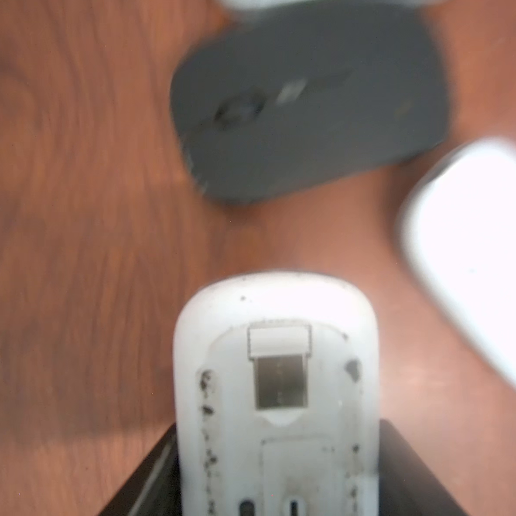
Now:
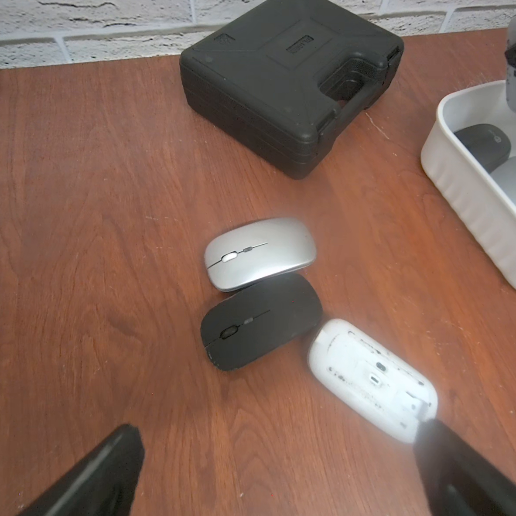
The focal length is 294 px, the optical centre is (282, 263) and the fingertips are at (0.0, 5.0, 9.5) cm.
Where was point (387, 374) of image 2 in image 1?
out of view
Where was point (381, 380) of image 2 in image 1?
out of view
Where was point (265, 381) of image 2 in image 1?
[300, 241]
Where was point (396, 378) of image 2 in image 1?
out of view
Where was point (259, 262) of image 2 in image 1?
out of view
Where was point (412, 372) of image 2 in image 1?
out of view
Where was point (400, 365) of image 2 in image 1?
out of view
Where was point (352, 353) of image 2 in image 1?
[504, 224]
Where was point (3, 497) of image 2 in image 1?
out of view
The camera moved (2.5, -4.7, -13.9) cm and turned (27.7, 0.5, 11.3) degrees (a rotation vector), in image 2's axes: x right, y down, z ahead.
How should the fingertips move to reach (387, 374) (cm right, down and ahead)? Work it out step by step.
Same point in image 1: out of view, so can't triangulate
Depth ≈ 24.2 cm
Right of the camera ≈ 8.7 cm
Down from the camera ≈ 8.6 cm
Offset = (right, down, depth) − fingertips = (8.7, 8.6, 24.2) − (0.0, 5.0, 9.5) = (8.7, 3.6, 14.7) cm
Between the fingers? no
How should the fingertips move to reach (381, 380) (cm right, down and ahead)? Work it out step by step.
Same point in image 1: out of view, so can't triangulate
Depth ≈ 24.0 cm
Right of the camera ≈ 8.1 cm
Down from the camera ≈ 8.9 cm
Offset = (right, down, depth) − fingertips = (8.1, 8.9, 24.0) − (0.0, 5.0, 9.5) = (8.1, 3.9, 14.5) cm
Between the fingers? no
